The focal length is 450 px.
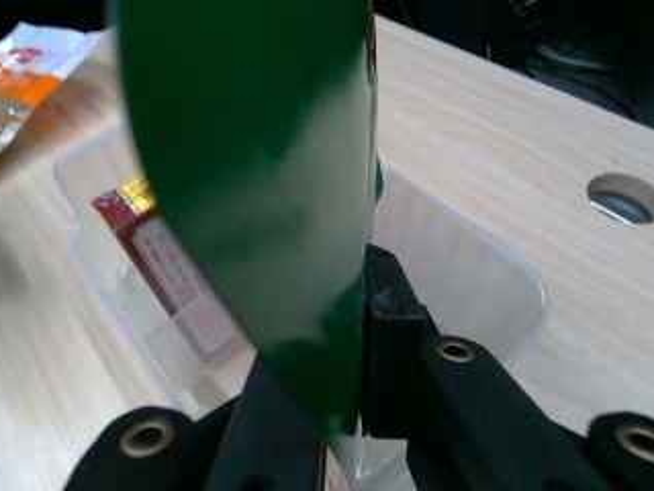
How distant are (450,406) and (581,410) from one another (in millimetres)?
221

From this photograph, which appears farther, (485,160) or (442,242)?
(485,160)

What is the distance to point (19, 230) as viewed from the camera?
334 millimetres

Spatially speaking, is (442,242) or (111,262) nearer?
(442,242)

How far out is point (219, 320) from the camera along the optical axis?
232 millimetres

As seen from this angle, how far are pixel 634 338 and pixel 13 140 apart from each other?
20.49 inches

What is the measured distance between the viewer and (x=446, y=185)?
0.342 meters

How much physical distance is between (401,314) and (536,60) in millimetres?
1818

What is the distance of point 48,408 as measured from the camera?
0.808 feet

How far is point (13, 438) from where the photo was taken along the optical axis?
0.236 metres

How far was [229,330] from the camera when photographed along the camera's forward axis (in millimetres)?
245

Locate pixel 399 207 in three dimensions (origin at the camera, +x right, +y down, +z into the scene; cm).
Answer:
(3.7, -1.9, 23.2)

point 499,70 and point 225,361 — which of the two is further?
point 499,70

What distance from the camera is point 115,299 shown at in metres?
0.283

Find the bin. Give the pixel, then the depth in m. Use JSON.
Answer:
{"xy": [503, 277], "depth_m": 0.194}

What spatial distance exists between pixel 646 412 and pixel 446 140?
0.231 meters

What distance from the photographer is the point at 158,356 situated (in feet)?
0.702

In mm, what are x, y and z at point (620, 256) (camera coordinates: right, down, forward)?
(189, 7, 295)

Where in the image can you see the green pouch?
(260, 193)
